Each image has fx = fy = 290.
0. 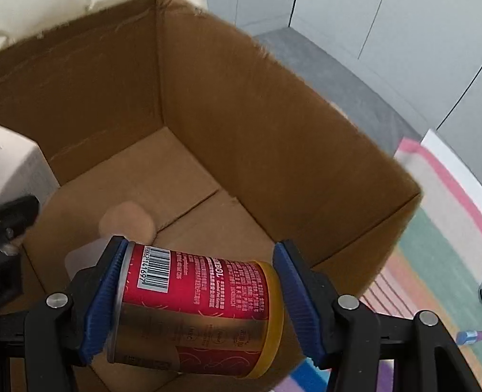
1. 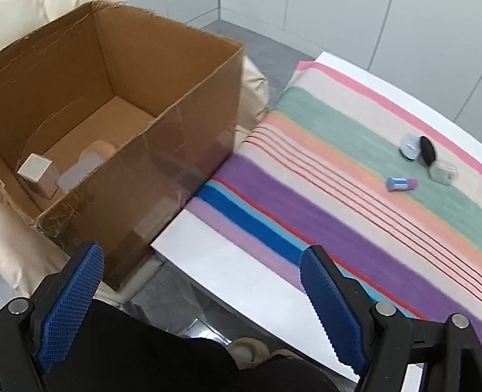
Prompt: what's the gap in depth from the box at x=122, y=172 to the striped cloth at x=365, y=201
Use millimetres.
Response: 178 mm

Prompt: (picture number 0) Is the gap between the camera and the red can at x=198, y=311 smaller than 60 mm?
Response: No

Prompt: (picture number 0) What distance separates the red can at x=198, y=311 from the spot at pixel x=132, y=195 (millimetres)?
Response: 293 mm

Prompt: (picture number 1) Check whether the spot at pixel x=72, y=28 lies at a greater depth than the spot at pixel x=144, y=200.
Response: Yes

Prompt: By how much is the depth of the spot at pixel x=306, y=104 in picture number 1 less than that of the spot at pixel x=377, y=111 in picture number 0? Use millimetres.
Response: 630 mm

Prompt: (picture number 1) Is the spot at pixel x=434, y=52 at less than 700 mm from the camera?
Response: No

